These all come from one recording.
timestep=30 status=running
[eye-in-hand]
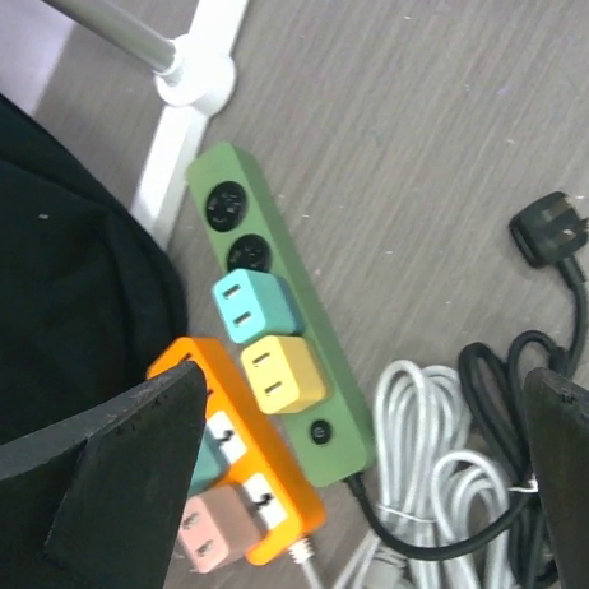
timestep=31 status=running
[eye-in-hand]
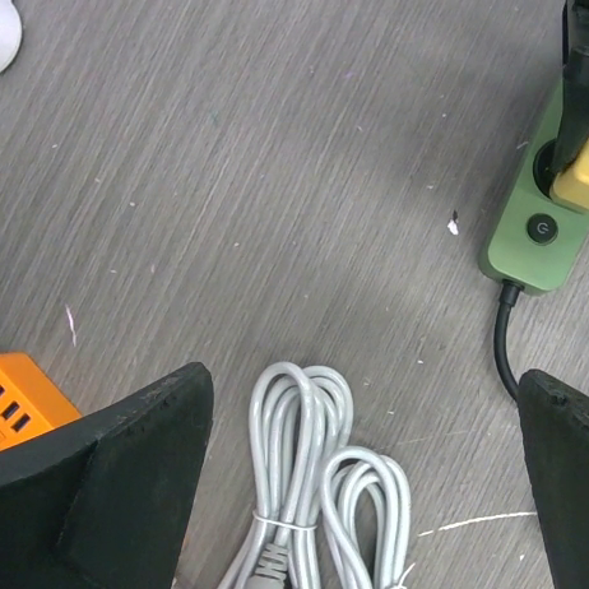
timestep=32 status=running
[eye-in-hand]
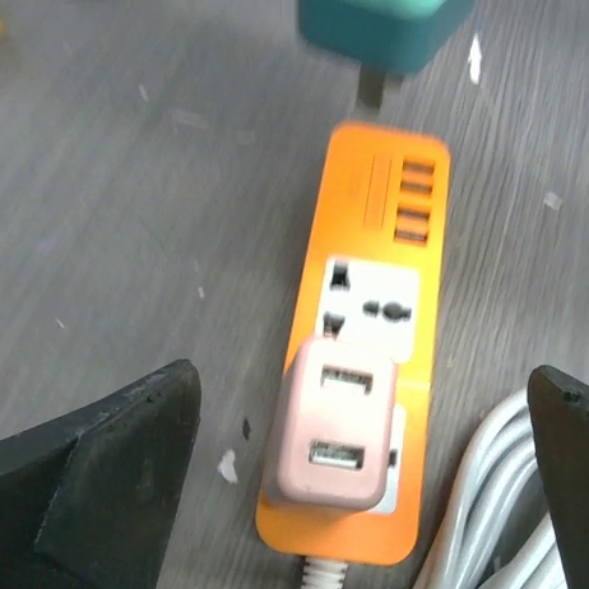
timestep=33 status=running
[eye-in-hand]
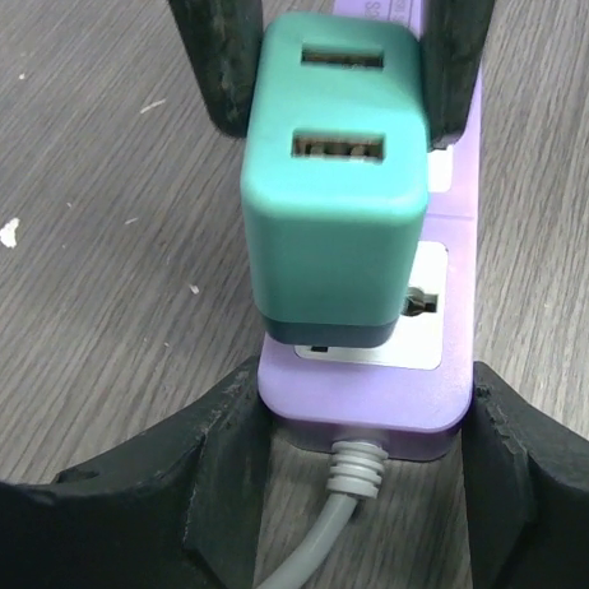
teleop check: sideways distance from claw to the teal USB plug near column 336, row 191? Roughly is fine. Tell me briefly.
From here, 2 mm left.
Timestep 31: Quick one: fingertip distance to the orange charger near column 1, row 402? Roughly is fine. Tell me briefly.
259 mm from the fingertips.
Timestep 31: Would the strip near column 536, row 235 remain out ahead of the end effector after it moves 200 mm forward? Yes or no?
No
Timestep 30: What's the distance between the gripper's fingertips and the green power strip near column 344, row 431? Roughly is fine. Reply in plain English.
About 191 mm from the green power strip near column 344, row 431.
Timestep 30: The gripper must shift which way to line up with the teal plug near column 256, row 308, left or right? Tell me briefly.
Left!
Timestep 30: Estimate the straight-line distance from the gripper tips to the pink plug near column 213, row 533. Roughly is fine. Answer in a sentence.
I'd put it at 209 mm.
